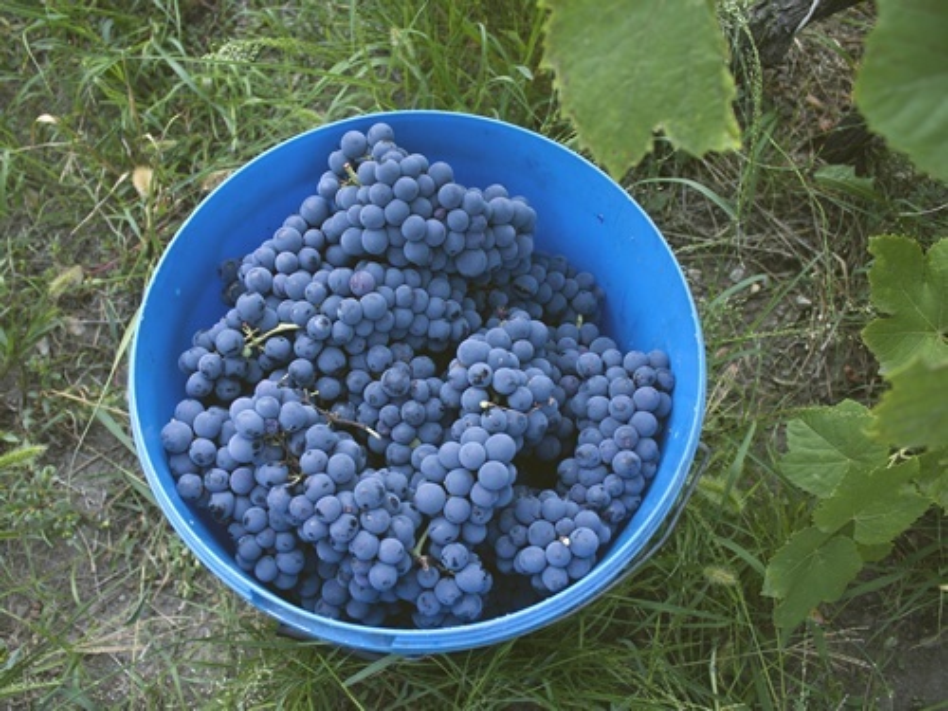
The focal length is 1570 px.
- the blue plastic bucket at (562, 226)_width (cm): 32.4
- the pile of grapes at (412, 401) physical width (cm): 26.8
